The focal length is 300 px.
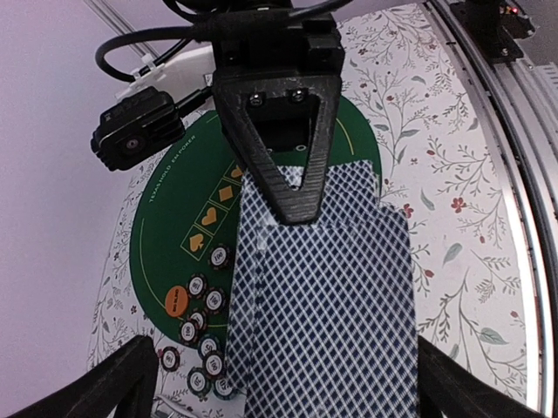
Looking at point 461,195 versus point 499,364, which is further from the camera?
point 461,195

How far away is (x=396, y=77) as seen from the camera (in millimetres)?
415

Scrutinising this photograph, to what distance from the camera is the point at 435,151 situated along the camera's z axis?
33.3 cm

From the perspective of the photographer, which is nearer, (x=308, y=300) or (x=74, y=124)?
(x=308, y=300)

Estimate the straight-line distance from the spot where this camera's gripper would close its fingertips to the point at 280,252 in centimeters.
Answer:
4.2

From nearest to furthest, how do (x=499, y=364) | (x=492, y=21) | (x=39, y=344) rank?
(x=499, y=364) < (x=492, y=21) < (x=39, y=344)

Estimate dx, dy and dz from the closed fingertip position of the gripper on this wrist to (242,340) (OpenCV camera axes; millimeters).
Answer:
(-13, -1, 9)

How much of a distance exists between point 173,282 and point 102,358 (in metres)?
0.238

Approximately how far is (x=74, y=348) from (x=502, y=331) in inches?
26.94

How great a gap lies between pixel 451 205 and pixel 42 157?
0.684m

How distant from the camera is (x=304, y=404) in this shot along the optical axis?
8.3 centimetres

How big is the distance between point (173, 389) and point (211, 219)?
269 mm

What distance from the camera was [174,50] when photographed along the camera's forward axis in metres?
0.147

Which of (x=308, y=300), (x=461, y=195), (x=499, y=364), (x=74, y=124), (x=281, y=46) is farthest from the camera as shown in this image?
(x=74, y=124)

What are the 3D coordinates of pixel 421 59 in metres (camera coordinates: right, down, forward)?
(0.236, -0.238, 0.408)

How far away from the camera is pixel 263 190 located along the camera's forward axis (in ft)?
0.436

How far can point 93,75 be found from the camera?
0.573 m

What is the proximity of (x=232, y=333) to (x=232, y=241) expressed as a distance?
31.5 centimetres

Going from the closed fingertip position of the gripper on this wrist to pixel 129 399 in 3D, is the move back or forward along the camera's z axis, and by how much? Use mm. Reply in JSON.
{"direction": "back", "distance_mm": 17}

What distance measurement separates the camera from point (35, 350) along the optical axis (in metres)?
0.374

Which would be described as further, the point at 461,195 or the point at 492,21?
the point at 492,21

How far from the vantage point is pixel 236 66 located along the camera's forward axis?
143 mm

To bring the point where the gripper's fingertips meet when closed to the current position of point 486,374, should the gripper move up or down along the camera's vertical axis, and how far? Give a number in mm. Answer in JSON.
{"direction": "down", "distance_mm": 111}

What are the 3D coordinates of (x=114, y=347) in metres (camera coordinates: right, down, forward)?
(-0.295, 0.259, 0.443)

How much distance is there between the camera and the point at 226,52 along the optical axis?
139 millimetres

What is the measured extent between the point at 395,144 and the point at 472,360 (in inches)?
10.85

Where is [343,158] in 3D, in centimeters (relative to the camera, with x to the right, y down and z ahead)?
(8.9, -6.3, 39.2)
